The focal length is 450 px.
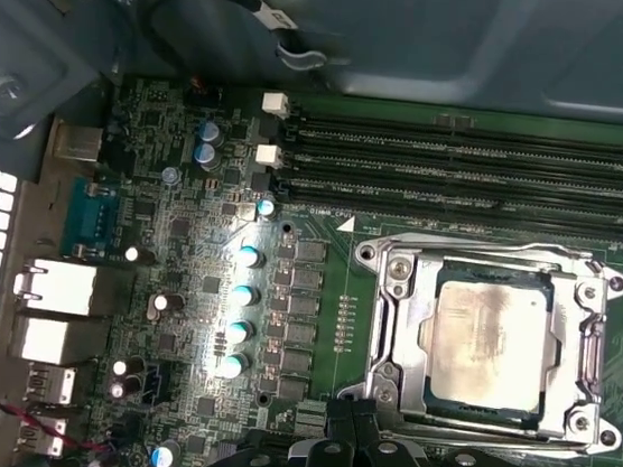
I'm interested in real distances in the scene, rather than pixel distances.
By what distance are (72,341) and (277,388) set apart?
7.3 cm

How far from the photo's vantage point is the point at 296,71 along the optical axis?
0.17 meters

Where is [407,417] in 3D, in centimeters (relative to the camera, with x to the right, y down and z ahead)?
(3.5, 6.7, 15.9)

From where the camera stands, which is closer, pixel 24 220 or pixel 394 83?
pixel 24 220

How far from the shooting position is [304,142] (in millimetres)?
176

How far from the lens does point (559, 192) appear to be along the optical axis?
0.17 meters

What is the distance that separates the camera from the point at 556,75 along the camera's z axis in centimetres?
15.0

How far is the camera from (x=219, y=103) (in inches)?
7.30

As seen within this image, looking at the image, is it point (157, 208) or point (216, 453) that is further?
point (157, 208)

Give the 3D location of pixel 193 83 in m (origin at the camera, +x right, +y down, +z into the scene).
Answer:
(-0.045, -0.057, 0.171)

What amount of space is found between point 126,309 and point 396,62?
13.9 cm

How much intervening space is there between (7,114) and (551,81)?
0.17 meters

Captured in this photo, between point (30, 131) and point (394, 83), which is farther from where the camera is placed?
point (394, 83)

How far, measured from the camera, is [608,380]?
0.16m

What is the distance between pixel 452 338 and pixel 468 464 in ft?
0.20

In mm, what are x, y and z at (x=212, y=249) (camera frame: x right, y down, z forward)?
(-39, 6, 177)

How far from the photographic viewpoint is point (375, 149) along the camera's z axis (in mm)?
175

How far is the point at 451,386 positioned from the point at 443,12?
12.2 cm

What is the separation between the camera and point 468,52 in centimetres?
14.7

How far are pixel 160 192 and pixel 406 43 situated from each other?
4.29 inches

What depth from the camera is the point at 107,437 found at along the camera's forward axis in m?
0.15
